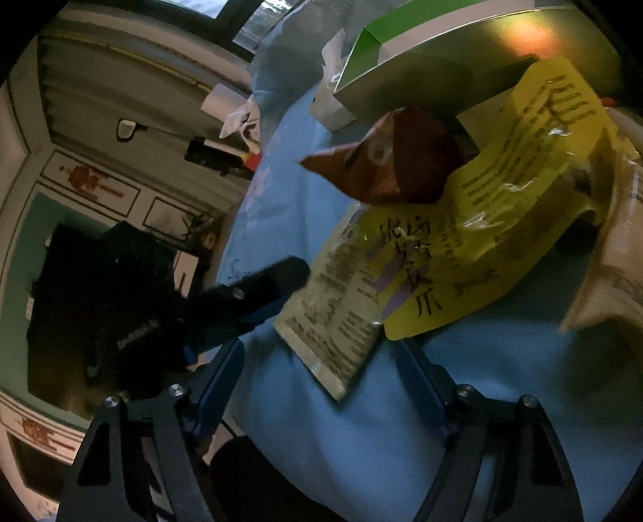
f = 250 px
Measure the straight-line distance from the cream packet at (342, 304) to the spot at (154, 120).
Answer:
Approximately 1753 millimetres.
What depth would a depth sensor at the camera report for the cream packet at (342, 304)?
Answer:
Approximately 143 millimetres.
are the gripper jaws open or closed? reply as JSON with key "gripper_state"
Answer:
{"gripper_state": "open"}
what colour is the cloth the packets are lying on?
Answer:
The cloth is blue.
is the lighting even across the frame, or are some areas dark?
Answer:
It's uneven, with the corners and the left side quite dark.
